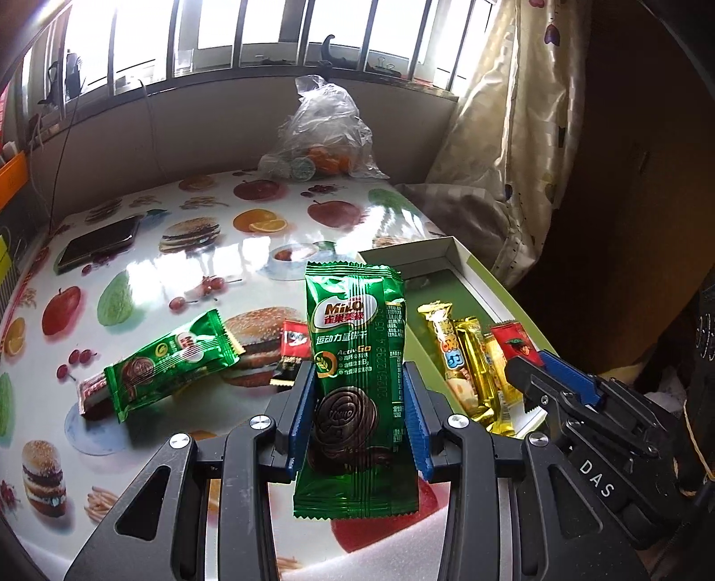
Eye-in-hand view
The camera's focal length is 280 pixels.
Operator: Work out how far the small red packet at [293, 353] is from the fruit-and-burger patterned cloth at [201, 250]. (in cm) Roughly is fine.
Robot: Around 20 cm, point to point.
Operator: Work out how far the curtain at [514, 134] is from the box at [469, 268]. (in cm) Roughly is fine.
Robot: Around 44 cm, point to point.
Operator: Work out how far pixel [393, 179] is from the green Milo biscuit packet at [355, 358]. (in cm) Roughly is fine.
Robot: Around 70 cm, point to point.
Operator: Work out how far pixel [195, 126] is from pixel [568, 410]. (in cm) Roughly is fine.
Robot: Around 66 cm, point to point.
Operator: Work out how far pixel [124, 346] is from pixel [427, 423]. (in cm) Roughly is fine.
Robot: Around 28 cm, point to point.
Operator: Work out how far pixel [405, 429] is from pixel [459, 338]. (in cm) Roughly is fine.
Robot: Around 17 cm, point to point.
